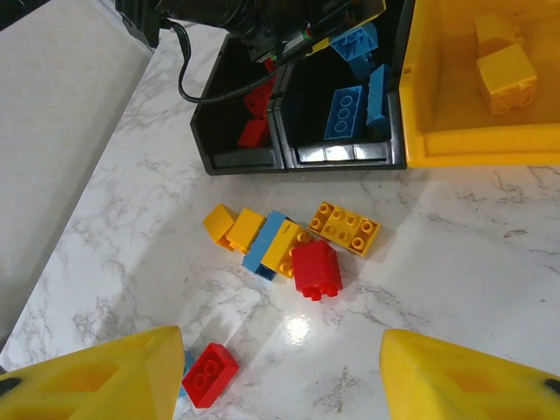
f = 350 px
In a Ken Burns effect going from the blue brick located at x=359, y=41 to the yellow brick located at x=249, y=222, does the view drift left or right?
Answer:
left
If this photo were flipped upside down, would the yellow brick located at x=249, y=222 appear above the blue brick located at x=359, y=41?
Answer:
yes
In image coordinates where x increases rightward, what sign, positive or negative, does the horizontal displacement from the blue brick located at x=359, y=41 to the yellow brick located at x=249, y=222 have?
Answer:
negative
